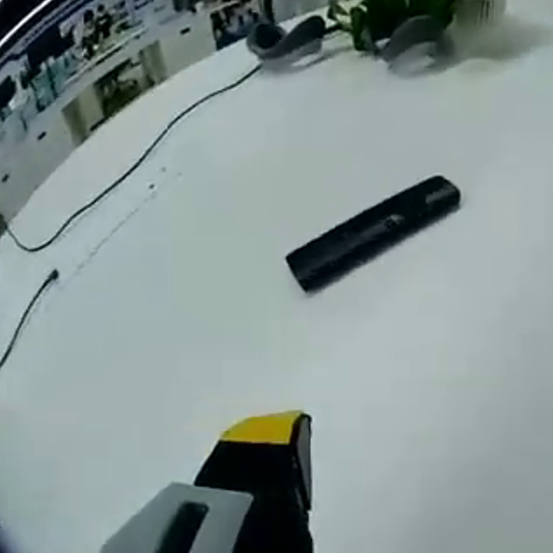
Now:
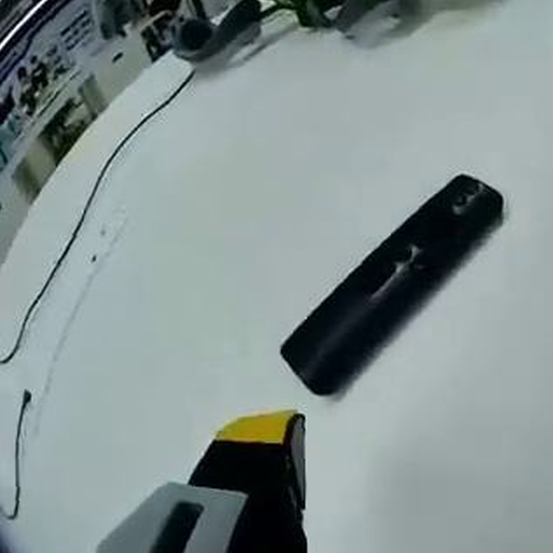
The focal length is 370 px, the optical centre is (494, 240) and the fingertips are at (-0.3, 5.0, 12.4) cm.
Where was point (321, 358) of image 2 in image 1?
[314, 268]
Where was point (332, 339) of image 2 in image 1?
[324, 255]
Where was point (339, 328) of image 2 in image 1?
[330, 252]
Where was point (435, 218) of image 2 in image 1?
[414, 199]
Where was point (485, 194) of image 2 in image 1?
[452, 191]
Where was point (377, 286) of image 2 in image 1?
[365, 229]
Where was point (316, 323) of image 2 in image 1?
[315, 246]
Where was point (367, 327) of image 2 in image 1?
[350, 252]
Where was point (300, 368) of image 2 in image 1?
[298, 271]
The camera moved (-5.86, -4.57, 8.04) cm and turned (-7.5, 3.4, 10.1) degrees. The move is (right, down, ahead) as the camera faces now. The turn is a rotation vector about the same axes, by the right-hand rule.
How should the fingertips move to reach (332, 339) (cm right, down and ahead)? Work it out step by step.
In image 1: (324, 255)
Lens distortion: significant, but it mostly cancels in the depth
Without the rotation = (324, 255) rotated by (7.5, -3.4, -10.1) degrees = (298, 239)
Shift in y = 239 - 339 = -100 px
Pixels from centre = 239 - 240 = -1 px
Depth = (focal length × move down - pixels from centre × move ahead) / shift = (370 × (-4.57) - (-1) × 8.04) / (-100) = (-1690.9 - (-8.04)) / (-100) = -1682.86 / (-100) = 16.8 cm
Right of the camera ≈ -8.1 cm
Down from the camera ≈ 5.0 cm
From the fingertips = (right, down, depth) - fingertips = (-8.1, 5.0, 16.8) - (-0.3, 5.0, 12.4) = (-7.8, 0.0, 4.4) cm
Between the fingers? no
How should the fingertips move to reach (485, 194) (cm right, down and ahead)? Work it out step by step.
In image 1: (452, 191)
Lens distortion: small
Without the rotation = (452, 191) rotated by (7.5, -3.4, -10.1) degrees = (416, 151)
Shift in x = 416 - 485 = -69 px
Pixels from centre = 416 - 494 = -78 px
Depth = (focal length × move right - pixels from centre × move ahead) / shift = (370 × (-5.86) - (-78) × 8.04) / (-69) = (-2168.2 - (-627.12)) / (-69) = -1541.08 / (-69) = 22.3 cm
Right of the camera = (x - centre x) × depth / focal length = (485 - 494) × 22.3 / 370 = -0.5 cm
Down from the camera = (y - centre y) × depth / focal length = (194 - 240) × 22.3 / 370 = -2.8 cm
From the fingertips = (right, down, depth) - fingertips = (-0.5, -2.8, 22.3) - (-0.3, 5.0, 12.4) = (-0.2, -7.8, 9.9) cm
Between the fingers? no
